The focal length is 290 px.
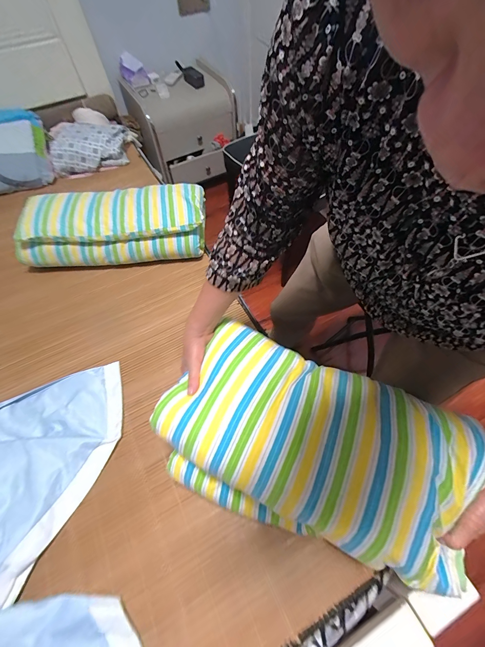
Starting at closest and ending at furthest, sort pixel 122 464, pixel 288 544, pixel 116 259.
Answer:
pixel 288 544
pixel 122 464
pixel 116 259

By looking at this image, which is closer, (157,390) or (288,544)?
(288,544)

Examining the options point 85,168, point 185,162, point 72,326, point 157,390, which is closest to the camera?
point 157,390

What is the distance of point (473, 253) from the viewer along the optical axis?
9.03 inches

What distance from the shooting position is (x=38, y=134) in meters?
1.145

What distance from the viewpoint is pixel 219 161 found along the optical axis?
153.7 cm

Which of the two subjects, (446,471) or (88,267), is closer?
(446,471)

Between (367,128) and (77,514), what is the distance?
72.3cm

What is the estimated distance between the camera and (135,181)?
1.217 m

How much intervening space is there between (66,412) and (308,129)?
27.23 inches

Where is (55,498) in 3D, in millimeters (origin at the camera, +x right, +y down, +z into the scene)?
(-357, 333, 546)

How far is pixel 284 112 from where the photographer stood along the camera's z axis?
0.250 m

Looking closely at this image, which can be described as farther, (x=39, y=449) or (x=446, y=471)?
(x=39, y=449)

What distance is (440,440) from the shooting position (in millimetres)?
407

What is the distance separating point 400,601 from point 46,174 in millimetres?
1533

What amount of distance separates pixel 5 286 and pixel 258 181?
868mm

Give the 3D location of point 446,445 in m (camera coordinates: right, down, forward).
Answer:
(0.287, 0.172, 0.404)

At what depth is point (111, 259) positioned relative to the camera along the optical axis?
2.791 ft

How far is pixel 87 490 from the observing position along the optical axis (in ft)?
1.837

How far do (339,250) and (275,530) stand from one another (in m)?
0.498

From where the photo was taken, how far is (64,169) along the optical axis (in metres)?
1.096

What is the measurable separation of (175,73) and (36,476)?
68.04 inches

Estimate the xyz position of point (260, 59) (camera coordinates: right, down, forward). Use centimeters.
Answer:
(9.6, -138.6, 150.5)
